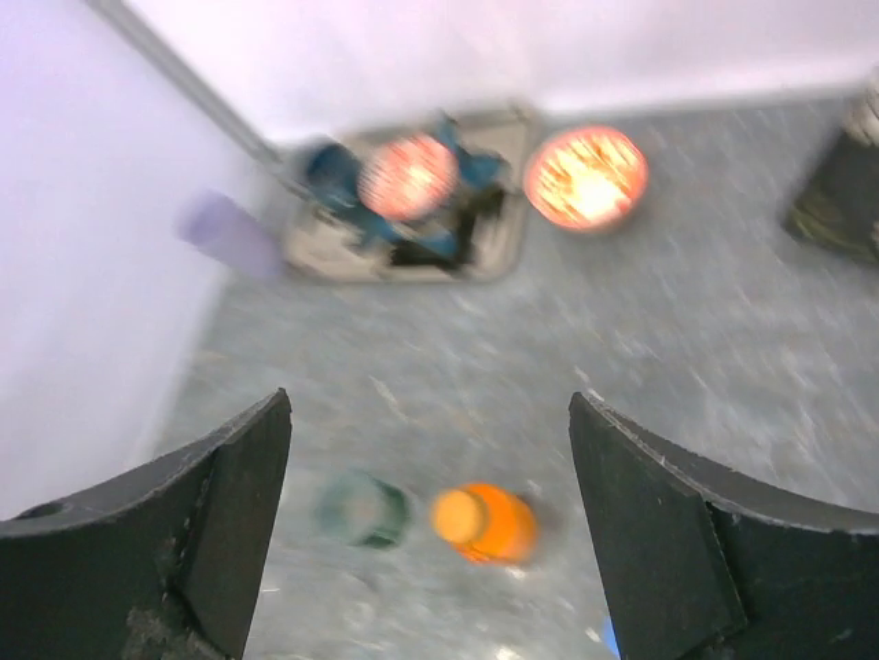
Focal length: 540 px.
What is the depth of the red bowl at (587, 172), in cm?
54.5
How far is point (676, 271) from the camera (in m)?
0.53
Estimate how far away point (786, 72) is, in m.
0.56
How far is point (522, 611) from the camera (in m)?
0.47
